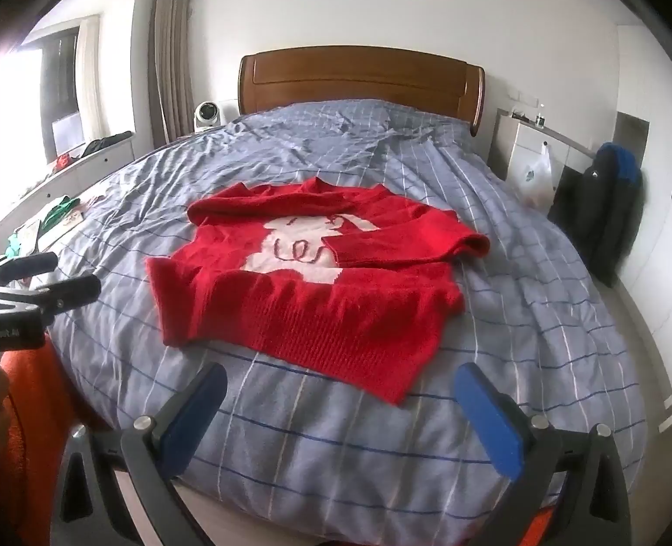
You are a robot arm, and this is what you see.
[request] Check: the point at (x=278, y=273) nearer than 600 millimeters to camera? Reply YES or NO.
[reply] YES
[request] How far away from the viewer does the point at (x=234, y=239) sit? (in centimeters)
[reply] 33.7
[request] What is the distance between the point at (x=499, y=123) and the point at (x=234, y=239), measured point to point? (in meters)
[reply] 1.943
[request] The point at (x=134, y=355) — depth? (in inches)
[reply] 8.4
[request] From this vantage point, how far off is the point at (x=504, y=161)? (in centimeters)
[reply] 133.6
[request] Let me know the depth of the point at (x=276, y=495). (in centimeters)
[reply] 15.2
